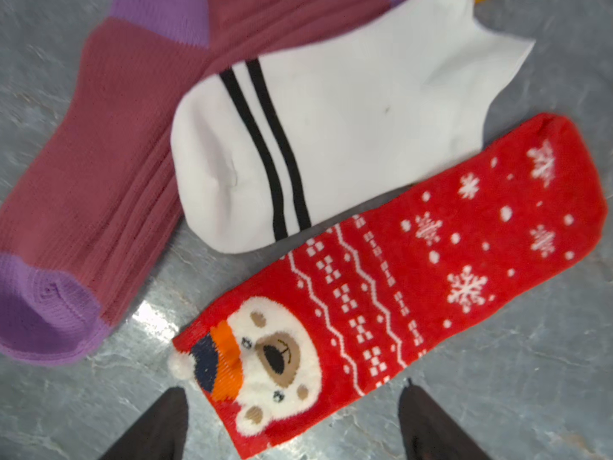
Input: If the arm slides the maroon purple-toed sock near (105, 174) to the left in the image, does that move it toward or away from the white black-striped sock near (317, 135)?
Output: away from
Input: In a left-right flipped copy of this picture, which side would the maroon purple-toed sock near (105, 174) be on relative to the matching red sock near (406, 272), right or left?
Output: right
